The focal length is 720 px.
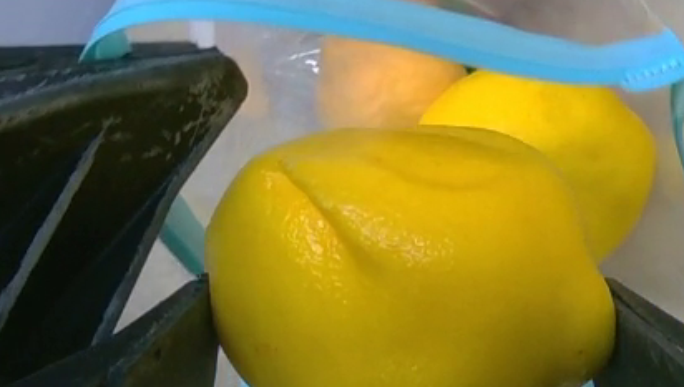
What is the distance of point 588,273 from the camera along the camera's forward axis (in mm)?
121

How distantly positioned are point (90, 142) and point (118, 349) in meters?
0.039

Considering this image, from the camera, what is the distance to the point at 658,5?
0.270 m

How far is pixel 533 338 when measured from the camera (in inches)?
4.52

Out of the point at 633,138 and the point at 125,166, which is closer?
the point at 125,166

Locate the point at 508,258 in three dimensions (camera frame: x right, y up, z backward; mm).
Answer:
(27, -10, -114)

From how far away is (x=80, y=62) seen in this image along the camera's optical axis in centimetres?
12.9

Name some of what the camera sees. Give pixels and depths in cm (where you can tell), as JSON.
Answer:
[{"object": "yellow lemon", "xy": [414, 286], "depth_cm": 11.3}, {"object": "raised zipper", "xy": [397, 19]}]

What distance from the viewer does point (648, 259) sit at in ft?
0.879

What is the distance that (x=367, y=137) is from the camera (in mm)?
133

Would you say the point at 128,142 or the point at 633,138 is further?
the point at 633,138

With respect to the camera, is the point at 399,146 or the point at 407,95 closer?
the point at 399,146

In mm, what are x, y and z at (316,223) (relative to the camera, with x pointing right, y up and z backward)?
(-4, -5, -120)

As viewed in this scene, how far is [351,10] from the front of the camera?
0.403 ft

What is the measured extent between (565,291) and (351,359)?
0.037 metres

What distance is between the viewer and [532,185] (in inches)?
4.83

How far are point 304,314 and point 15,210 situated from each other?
5.0cm

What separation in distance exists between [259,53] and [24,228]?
30.8 cm
